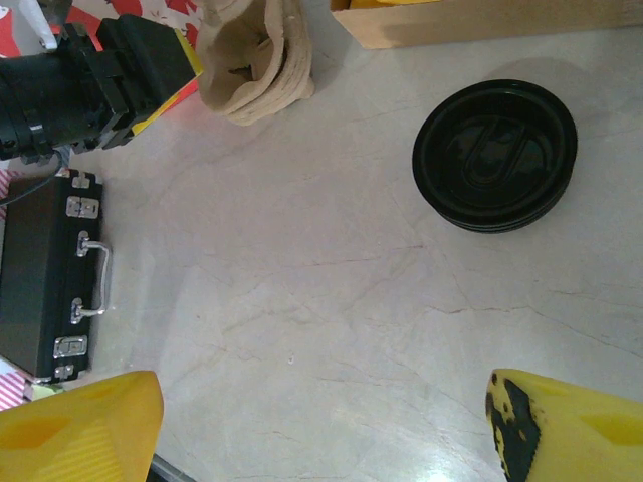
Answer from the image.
| TCP approach distance the black round lid | 18.2 centimetres |
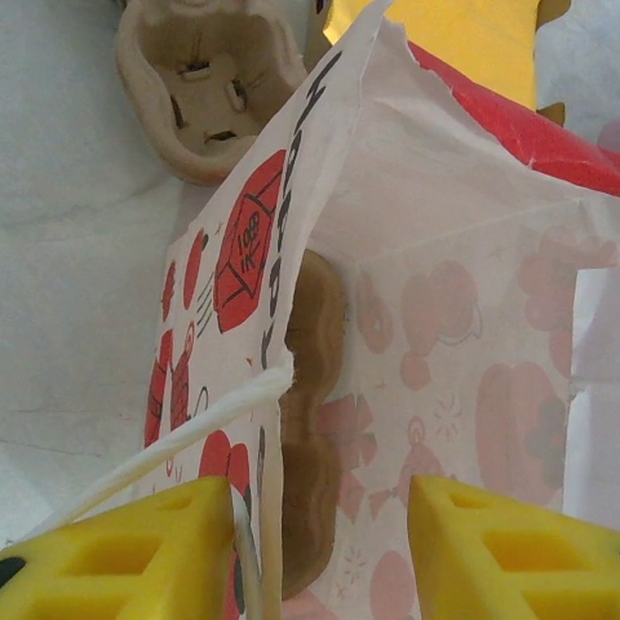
| TCP approach distance the brown pulp cup carrier located at (x=209, y=67) | 29.0 centimetres |
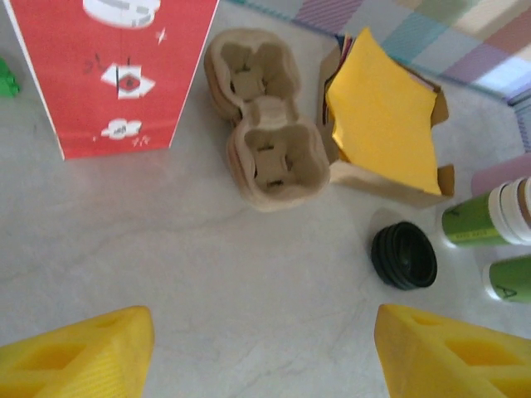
| TCP approach distance the brown pulp cup carrier located at (x=275, y=149) | 31.9 centimetres |
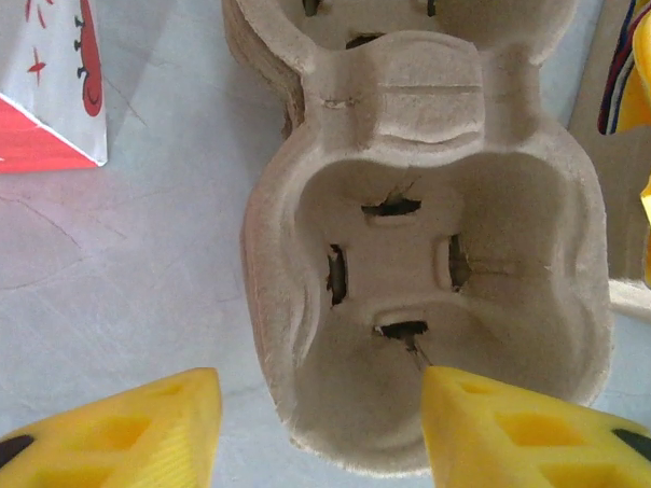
| TCP approach distance the red-and-white paper bag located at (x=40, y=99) | 4.3 centimetres |
